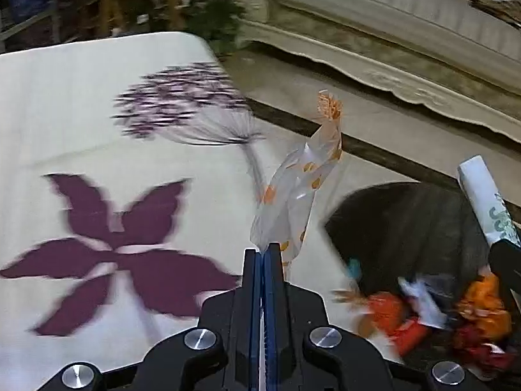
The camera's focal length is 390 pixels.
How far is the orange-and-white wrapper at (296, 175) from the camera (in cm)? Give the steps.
True size ≈ 1.6 cm
Opposite edges: (279, 168), (320, 186)
Size in pixels = √((320 - 279)² + (186 - 168)²) = 45 px
Distance = focal length · true size / size in pixels = 390 · 1.6 / 45 = 13.9 cm
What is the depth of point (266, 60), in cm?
170.5
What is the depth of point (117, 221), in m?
0.219
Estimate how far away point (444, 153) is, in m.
1.402
